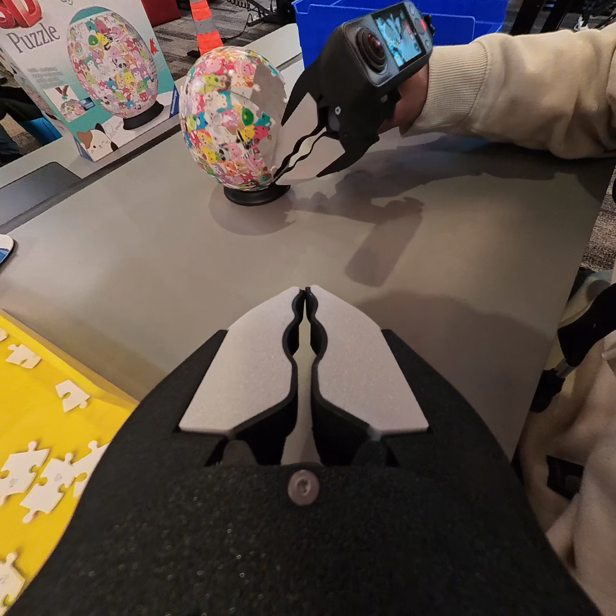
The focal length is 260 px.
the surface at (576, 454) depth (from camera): 0.181 m
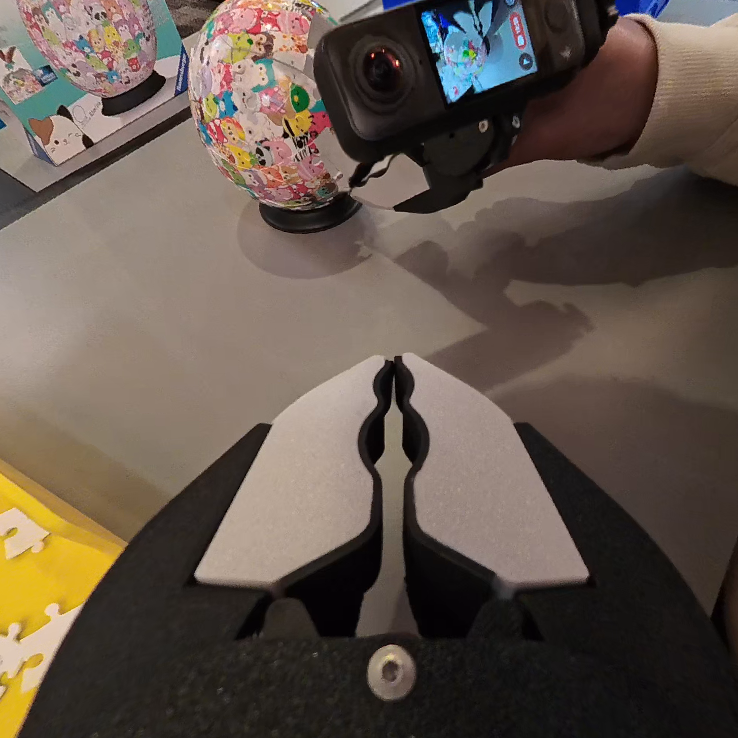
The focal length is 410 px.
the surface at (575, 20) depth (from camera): 0.170 m
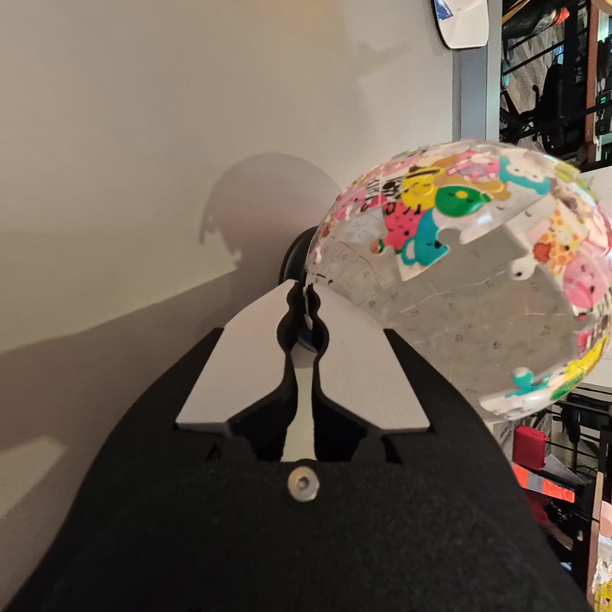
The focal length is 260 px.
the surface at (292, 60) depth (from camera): 0.156 m
